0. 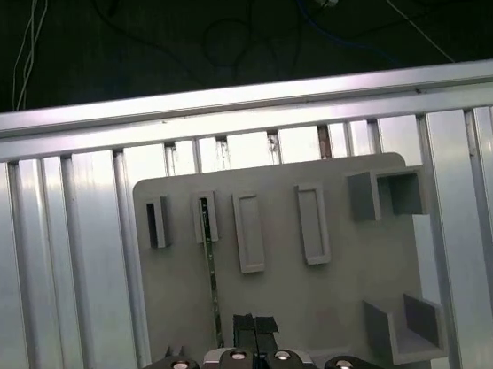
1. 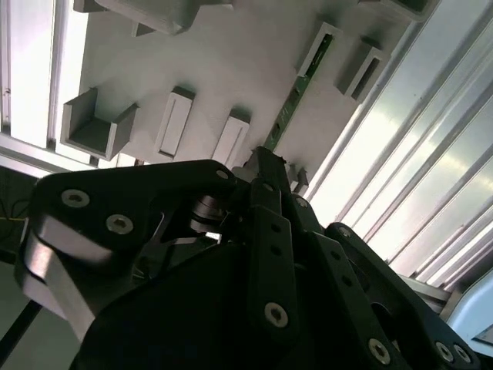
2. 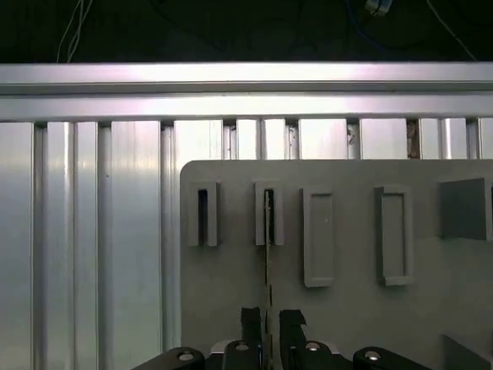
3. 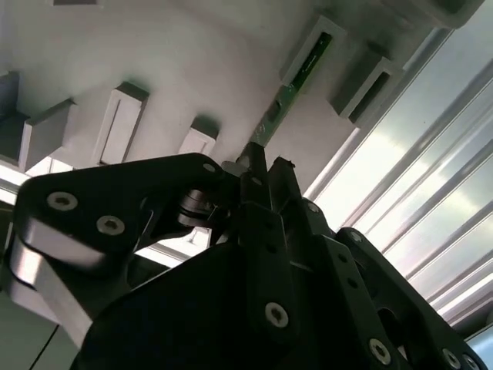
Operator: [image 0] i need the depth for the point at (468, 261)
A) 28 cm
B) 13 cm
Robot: A
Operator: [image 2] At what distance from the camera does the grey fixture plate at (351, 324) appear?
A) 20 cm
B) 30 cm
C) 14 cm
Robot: A
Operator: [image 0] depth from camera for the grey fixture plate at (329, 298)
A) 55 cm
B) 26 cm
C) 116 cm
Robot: B
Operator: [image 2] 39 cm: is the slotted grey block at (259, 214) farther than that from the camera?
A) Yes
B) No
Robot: B
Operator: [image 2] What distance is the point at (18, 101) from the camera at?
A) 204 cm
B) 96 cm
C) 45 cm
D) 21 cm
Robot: D
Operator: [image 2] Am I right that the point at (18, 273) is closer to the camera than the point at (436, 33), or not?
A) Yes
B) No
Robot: A
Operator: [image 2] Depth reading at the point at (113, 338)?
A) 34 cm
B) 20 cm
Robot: B
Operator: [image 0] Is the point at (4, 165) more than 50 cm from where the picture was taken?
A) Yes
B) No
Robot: B
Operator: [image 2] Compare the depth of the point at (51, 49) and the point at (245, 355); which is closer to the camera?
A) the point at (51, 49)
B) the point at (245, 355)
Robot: B
